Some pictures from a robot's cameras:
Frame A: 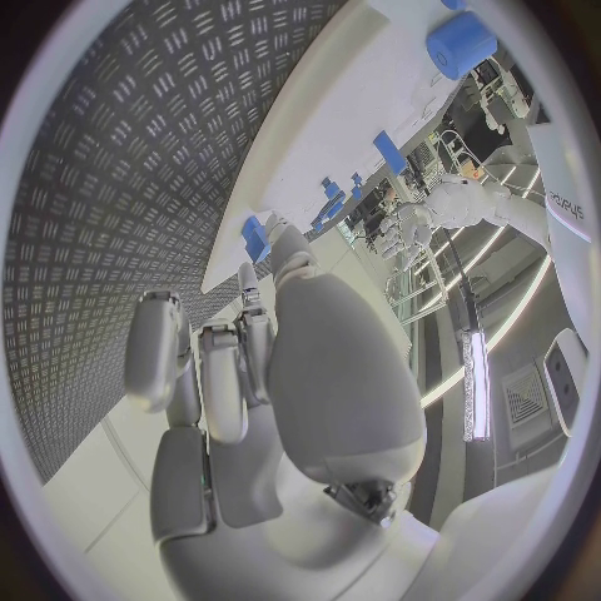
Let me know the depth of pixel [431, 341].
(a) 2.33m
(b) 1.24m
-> a
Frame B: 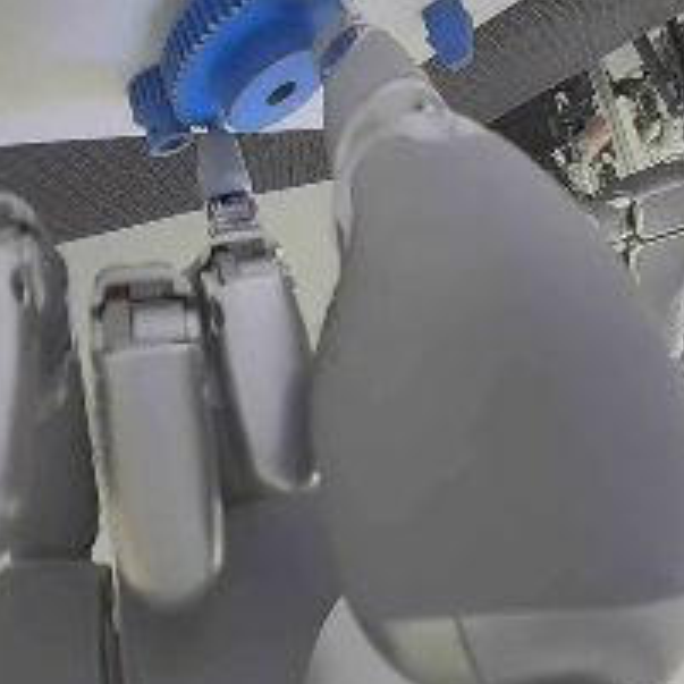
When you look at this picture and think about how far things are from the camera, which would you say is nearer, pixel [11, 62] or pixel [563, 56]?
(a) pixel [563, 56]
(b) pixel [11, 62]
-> b
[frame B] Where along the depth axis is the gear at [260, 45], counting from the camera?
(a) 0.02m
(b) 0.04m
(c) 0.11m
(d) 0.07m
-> c
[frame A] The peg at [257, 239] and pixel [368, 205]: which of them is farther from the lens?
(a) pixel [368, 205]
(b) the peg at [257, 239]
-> a
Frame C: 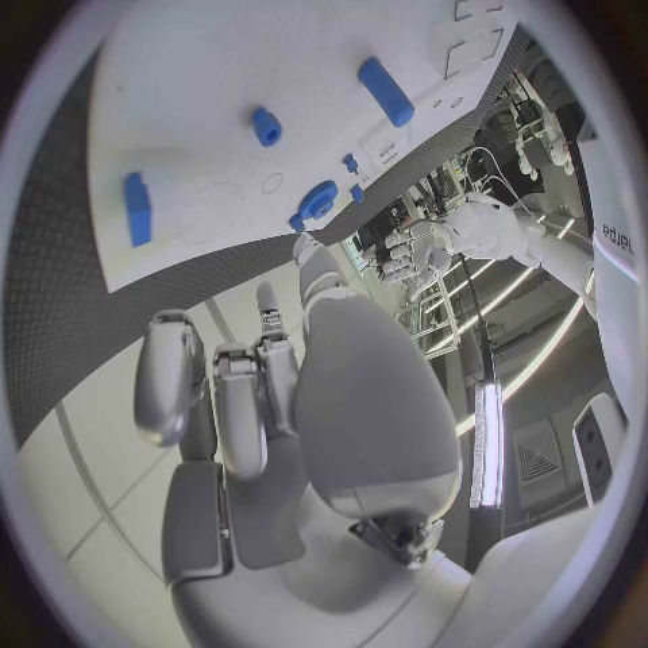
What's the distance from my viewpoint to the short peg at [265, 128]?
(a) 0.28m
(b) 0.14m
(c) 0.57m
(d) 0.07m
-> d
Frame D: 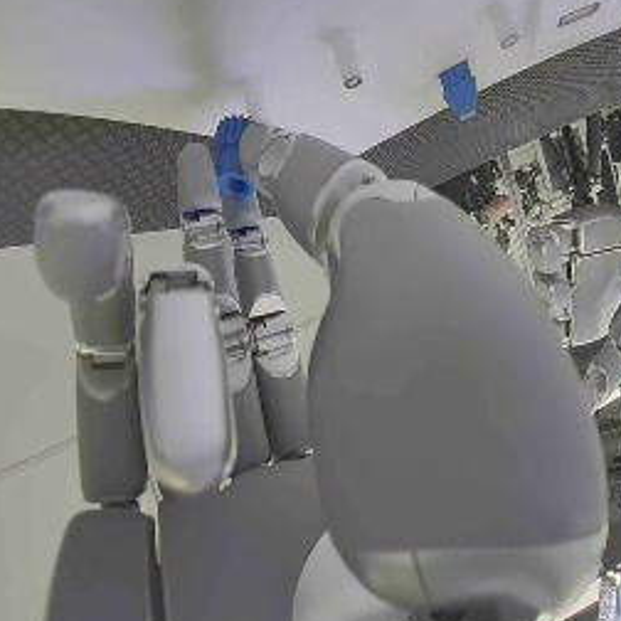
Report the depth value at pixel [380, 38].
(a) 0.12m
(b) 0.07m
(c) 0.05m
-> a
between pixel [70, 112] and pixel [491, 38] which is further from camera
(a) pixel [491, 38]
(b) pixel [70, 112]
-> a
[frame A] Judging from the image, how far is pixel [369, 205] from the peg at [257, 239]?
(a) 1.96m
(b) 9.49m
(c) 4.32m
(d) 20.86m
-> a
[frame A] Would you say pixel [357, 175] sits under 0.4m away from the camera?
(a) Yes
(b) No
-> a
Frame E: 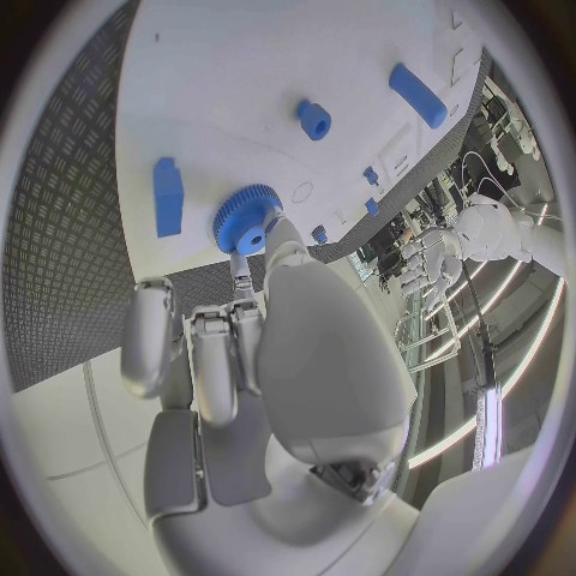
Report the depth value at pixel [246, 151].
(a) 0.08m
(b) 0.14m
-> a
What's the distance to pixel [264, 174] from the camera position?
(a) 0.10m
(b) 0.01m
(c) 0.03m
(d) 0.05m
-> a
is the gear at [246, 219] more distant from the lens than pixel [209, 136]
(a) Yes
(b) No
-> a
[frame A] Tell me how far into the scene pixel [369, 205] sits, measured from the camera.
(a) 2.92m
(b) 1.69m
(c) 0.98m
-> b
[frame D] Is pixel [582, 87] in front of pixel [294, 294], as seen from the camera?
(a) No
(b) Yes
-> b
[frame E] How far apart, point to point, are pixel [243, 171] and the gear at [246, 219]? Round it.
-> 0.03m
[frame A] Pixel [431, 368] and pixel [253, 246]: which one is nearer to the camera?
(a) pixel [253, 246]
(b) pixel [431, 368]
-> a
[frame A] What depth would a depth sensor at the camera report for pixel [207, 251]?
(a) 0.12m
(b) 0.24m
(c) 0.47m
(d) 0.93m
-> a
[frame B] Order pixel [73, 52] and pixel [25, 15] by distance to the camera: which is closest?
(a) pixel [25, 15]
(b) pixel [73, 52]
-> a
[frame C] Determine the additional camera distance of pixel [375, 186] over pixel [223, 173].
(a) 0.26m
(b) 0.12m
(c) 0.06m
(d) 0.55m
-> a
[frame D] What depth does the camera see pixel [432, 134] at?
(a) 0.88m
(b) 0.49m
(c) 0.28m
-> c
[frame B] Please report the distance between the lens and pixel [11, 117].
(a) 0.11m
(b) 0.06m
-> a
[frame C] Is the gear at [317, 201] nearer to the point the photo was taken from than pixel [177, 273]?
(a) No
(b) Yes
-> a
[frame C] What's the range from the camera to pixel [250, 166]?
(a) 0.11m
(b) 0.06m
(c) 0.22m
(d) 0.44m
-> a
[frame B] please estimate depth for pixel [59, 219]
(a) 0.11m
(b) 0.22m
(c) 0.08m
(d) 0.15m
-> b
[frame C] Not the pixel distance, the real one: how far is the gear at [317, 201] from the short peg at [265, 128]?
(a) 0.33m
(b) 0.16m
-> b
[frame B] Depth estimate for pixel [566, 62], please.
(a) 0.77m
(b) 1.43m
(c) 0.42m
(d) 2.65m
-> c
